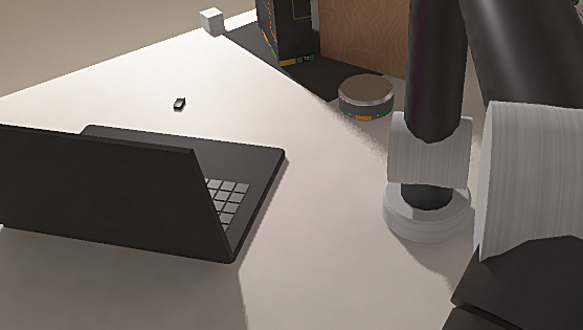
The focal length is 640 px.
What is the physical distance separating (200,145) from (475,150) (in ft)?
1.274

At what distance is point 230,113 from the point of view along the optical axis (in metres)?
0.992

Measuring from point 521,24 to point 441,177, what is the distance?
1.254 feet

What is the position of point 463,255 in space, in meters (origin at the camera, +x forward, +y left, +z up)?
(0.731, -0.200, -0.105)

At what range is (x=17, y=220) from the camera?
0.807 metres

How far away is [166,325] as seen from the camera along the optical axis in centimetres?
69.4

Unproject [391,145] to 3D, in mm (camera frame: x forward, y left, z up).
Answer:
(695, -111, 22)

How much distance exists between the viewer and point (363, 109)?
933 mm

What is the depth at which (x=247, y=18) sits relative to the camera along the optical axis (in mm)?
1240

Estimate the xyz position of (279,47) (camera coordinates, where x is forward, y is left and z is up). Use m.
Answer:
(1.063, 0.019, 0.195)

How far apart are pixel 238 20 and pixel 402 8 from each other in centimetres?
39.4

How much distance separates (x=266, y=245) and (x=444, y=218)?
0.701ft

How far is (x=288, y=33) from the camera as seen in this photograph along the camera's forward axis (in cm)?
105.1

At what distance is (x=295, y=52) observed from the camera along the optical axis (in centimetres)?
107.7

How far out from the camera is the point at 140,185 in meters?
0.666

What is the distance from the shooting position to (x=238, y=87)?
1.049 metres
